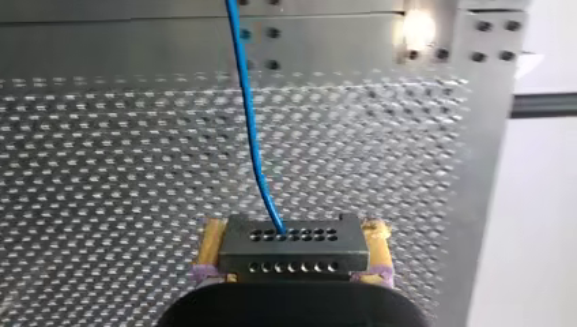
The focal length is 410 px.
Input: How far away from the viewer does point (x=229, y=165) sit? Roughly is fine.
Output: 46 centimetres or so.
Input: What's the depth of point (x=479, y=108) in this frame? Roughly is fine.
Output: The camera is 45 centimetres from point (x=479, y=108).
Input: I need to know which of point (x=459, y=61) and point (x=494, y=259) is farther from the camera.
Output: Point (x=494, y=259) is farther.
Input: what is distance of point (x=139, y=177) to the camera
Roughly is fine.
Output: Depth: 46 centimetres.
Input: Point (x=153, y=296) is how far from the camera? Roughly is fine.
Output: About 51 centimetres from the camera.
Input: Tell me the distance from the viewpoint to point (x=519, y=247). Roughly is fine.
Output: About 55 centimetres from the camera.
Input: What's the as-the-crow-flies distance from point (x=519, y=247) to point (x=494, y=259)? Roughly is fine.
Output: Roughly 4 centimetres.
